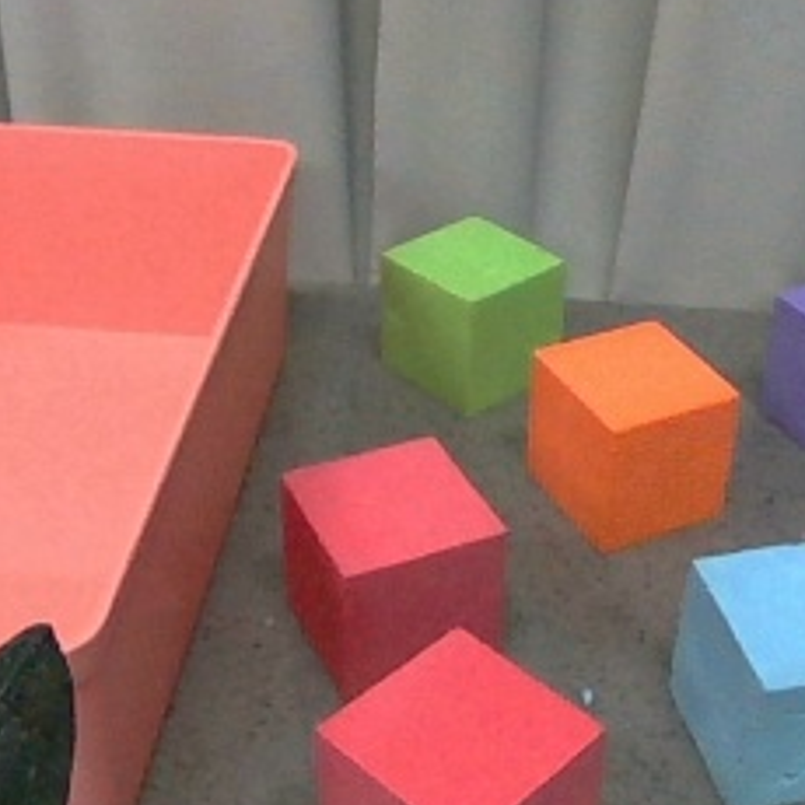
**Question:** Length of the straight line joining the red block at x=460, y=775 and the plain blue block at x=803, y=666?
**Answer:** Around 0.113 m.

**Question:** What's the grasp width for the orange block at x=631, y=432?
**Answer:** Roughly 0.092 m.

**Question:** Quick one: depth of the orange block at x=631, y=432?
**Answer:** Roughly 0.528 m from the viewpoint.

